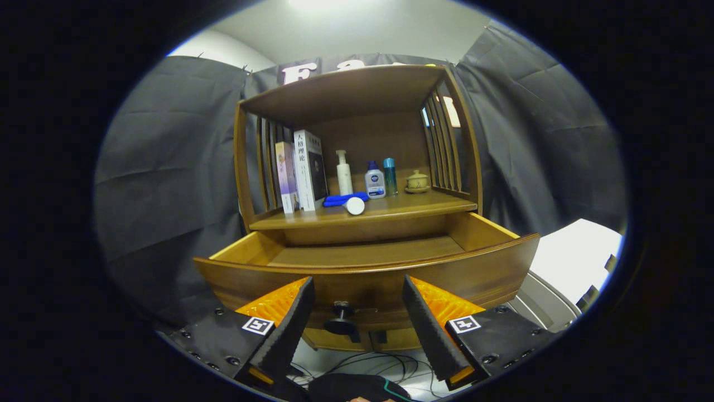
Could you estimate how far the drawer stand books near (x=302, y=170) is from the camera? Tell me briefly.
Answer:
49.3 centimetres, roughly.
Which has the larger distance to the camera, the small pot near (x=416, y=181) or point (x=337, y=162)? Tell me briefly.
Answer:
Point (x=337, y=162) is the farther one.
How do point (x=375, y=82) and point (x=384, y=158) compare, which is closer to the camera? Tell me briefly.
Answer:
The closer one is point (x=375, y=82).
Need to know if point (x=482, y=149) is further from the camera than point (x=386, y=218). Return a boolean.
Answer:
True
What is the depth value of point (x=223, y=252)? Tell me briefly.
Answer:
Roughly 26.1 centimetres from the viewpoint.
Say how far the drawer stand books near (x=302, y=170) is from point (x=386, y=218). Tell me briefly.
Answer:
Straight line: 30.1 centimetres.
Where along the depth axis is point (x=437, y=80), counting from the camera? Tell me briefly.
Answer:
Depth: 35.0 centimetres.
